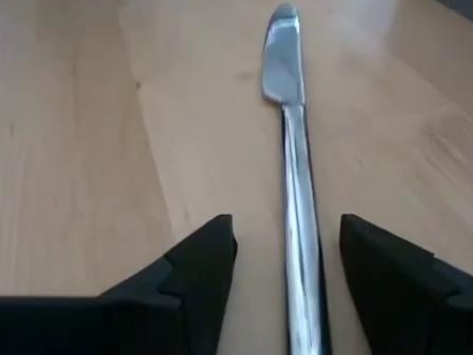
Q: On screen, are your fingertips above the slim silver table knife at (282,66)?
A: No.
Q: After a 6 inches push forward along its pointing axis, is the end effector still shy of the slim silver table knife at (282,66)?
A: No.
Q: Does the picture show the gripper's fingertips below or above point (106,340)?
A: Above.
